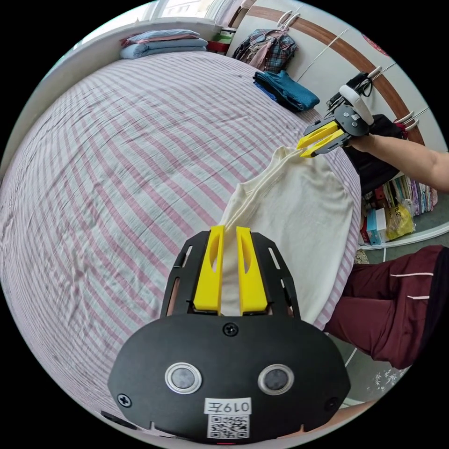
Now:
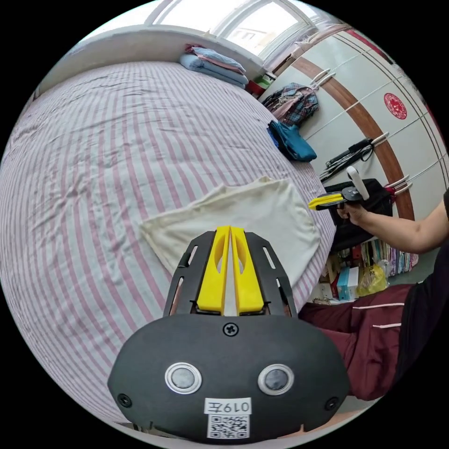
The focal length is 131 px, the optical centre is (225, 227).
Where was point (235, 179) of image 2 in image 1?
[249, 167]
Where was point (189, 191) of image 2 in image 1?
[201, 214]
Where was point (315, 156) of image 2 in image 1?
[318, 100]
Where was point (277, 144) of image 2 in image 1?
[274, 97]
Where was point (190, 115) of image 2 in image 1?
[156, 104]
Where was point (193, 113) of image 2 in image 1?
[160, 99]
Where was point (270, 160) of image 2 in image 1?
[275, 120]
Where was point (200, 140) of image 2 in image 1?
[183, 130]
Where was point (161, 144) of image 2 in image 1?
[136, 162]
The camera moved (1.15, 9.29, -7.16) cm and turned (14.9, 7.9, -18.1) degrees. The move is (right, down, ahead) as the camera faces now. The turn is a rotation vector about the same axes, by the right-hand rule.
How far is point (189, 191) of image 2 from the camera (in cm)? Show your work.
Match in image 1: (201, 214)
Lens distortion: small
With the camera's turn undone = (201, 214) rotated by (-14.9, -7.9, 18.1) degrees = (182, 238)
Shift in y = 238 − 191 = 47 px
Pixels from centre = 238 − 227 = 11 px
Depth = (focal length × move down − pixels from centre × move ahead) / shift = (131 × 9.29 − 11 × (-7.16)) / 47 = (1216.99 − (-78.76)) / 47 = 1295.75 / 47 = 27.6 cm
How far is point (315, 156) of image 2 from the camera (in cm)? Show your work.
Match in image 1: (318, 100)
Lens distortion: too large to triangulate
Depth ≈ 69.0 cm
